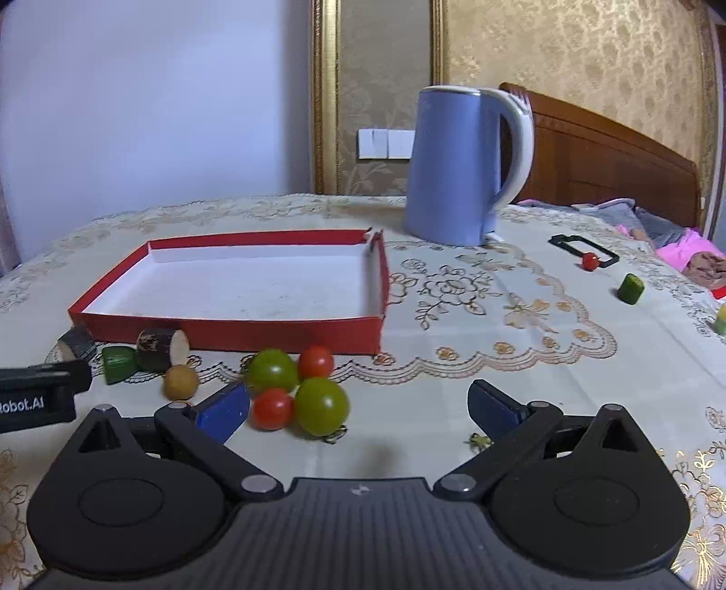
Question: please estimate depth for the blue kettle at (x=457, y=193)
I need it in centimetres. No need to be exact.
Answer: 44 centimetres, roughly.

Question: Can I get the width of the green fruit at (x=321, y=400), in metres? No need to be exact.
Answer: The green fruit at (x=321, y=400): about 0.03 metres.

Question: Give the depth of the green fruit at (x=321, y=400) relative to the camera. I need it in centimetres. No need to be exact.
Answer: 19 centimetres from the camera.

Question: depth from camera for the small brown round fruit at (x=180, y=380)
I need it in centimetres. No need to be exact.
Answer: Roughly 21 centimetres from the viewpoint.

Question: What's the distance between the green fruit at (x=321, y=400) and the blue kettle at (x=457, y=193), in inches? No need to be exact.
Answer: That's roughly 14 inches.

